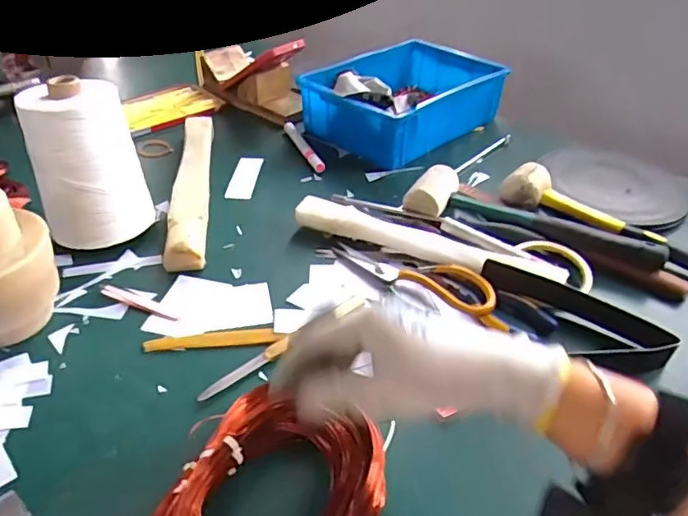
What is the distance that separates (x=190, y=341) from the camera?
0.505 m

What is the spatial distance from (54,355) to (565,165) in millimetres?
690

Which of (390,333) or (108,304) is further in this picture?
(108,304)

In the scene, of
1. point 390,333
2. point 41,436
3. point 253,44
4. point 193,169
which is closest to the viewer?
point 390,333

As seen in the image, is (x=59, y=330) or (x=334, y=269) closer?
(x=59, y=330)

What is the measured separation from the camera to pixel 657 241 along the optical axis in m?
0.624

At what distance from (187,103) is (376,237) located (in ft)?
1.664

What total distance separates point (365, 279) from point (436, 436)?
191mm

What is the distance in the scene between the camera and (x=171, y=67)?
3.741 feet

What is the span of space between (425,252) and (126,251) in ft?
1.085

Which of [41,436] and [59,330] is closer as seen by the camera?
[41,436]

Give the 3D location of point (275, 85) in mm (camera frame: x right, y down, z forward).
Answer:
(-114, -289, 933)

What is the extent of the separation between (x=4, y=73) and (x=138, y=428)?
69.2 centimetres

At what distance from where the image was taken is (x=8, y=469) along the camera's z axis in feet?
1.322

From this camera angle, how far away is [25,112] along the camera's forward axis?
1.757ft

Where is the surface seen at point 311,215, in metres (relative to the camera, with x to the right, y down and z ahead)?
(-0.038, -0.048, 0.636)

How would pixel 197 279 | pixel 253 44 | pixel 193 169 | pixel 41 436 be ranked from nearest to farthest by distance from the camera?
pixel 41 436
pixel 197 279
pixel 193 169
pixel 253 44

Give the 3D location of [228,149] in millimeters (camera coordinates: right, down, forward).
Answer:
(-173, -163, 836)

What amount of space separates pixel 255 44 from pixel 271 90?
0.267m

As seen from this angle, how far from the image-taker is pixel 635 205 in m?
0.712

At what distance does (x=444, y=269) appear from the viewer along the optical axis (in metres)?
0.591

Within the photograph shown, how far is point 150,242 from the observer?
2.056ft

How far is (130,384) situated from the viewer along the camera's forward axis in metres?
0.471
